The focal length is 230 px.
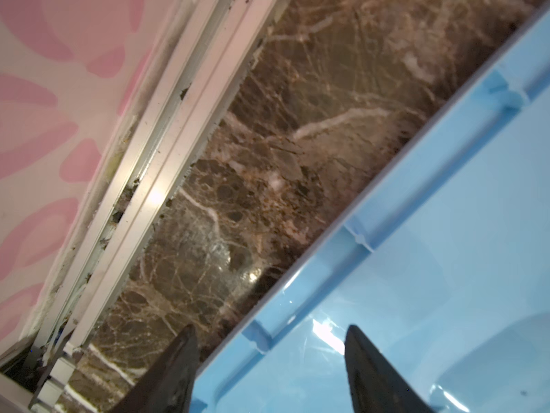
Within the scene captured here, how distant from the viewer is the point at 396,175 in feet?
0.328

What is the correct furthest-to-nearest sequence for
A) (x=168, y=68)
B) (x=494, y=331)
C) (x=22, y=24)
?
(x=168, y=68) > (x=494, y=331) > (x=22, y=24)

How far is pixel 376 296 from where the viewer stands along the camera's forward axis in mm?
113

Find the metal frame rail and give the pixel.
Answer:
(148, 186)

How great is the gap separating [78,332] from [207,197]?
151 mm

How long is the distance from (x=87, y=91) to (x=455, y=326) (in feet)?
0.720

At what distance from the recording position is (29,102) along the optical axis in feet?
0.330

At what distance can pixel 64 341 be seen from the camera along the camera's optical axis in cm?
18.6

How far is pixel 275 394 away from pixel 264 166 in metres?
0.122

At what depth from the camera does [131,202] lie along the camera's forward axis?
0.170m

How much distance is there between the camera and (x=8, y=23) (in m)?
0.080

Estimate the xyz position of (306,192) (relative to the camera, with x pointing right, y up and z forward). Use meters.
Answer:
(0.015, 0.006, 0.110)

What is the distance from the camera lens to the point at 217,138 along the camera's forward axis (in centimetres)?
10.7

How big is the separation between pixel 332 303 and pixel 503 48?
118 millimetres

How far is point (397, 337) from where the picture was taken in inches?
4.64

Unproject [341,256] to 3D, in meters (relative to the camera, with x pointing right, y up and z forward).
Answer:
(0.031, -0.022, 0.110)

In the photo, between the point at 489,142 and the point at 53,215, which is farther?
the point at 53,215

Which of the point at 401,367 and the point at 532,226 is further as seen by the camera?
the point at 401,367
